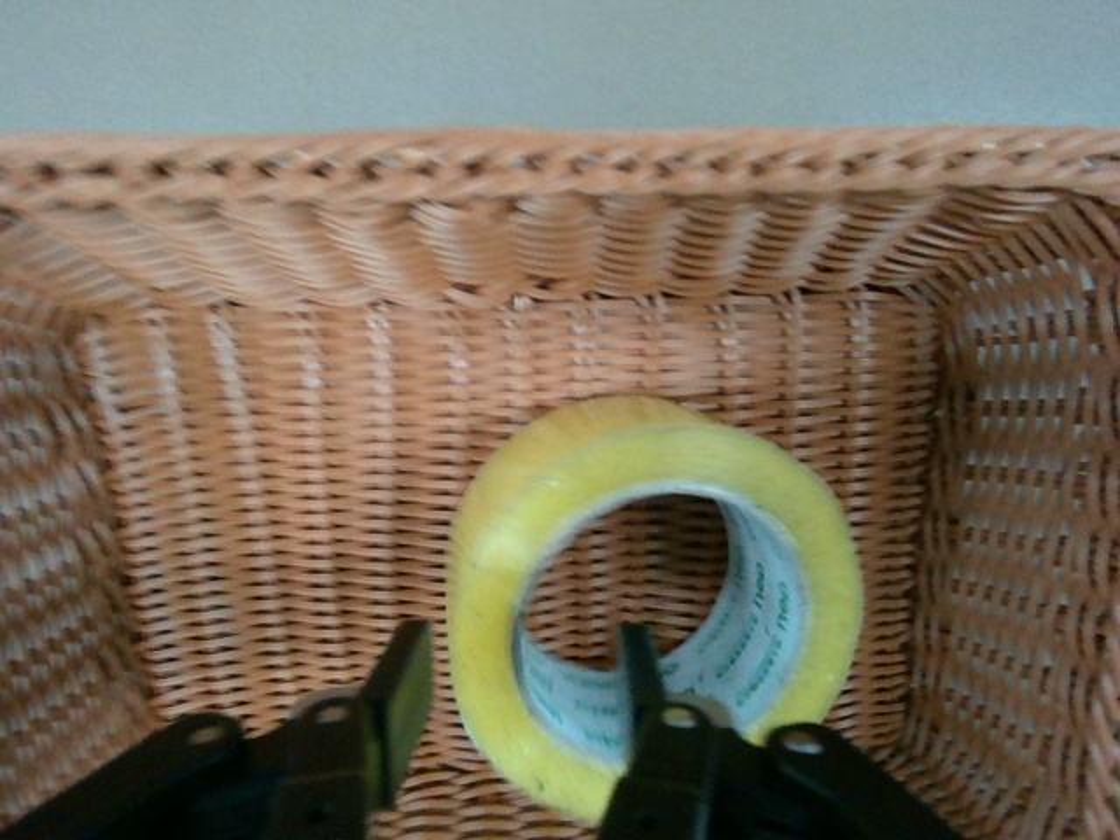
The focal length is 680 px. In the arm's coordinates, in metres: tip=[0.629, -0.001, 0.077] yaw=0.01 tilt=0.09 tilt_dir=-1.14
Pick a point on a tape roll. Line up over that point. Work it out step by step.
Tape roll: pixel (772, 651)
Spot straight below the gripper: (524, 659)
Error right in the picture: about 0.070 m
Error up in the picture: about -0.008 m
Picture right, in the arm's axes = (cos(yaw), sin(yaw)) = (cos(0.01), sin(0.01)) = (1.000, 0.010)
Picture up, in the arm's axes = (-sin(yaw), cos(yaw)) = (-0.010, 1.000)
Move = error right * picture right + error up * picture up = 0.070 * (1.000, 0.010) + (-0.008) * (-0.010, 1.000) = (0.070, -0.007) m
Target = tip + move = (0.629, -0.001) + (0.070, -0.007) = (0.699, -0.008) m
Distance to move = sqrt(0.070^2 + (-0.007)^2) = 0.070 m
Lined up before the move (within 0.02 m)? 0.070 >= 0.02, so no
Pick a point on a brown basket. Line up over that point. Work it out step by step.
Brown basket: pixel (273, 342)
Spot straight below the gripper: (524, 659)
Error right in the picture: about -0.079 m
Error up in the picture: about 0.080 m
Picture right, in the arm's axes = (cos(yaw), sin(yaw)) = (cos(0.01), sin(0.01)) = (1.000, 0.010)
Picture up, in the arm's axes = (-sin(yaw), cos(yaw)) = (-0.010, 1.000)
Move = error right * picture right + error up * picture up = -0.079 * (1.000, 0.010) + 0.080 * (-0.010, 1.000) = (-0.080, 0.079) m
Target = tip + move = (0.629, -0.001) + (-0.080, 0.079) = (0.549, 0.078) m
Distance to move = sqrt((-0.080)^2 + 0.079^2) = 0.112 m
Lined up before the move (within 0.02 m)? 0.112 >= 0.02, so no
